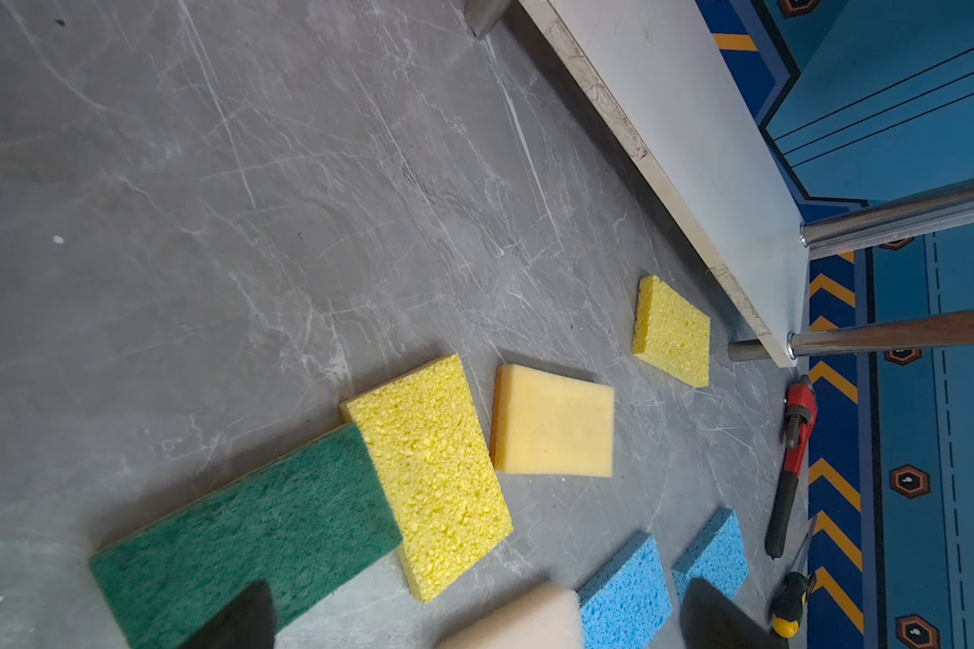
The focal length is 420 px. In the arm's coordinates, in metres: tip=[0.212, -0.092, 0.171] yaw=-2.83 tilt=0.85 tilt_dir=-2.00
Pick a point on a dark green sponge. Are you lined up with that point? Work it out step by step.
Dark green sponge: pixel (297, 526)
Going straight down, the gripper lands at: (310, 505)
Offset right in the image ≈ -0.006 m
Offset up in the image ≈ -0.009 m
Image right, in the arm's axes = (cos(yaw), sin(yaw)) = (cos(-2.83), sin(-2.83)) = (-0.952, -0.307)
Image up, in the arm's axes = (-sin(yaw), cos(yaw)) = (0.307, -0.952)
Move = offset right * image right + offset up * image up = -0.006 * (-0.952, -0.307) + (-0.009) * (0.307, -0.952) = (0.003, 0.010) m
New position = tip + move = (0.212, -0.092) + (0.003, 0.010) = (0.215, -0.082) m
Length of the move = sqrt(0.003^2 + 0.010^2) = 0.010 m
Lined up (within 0.02 m)? 0.010 < 0.02, so yes
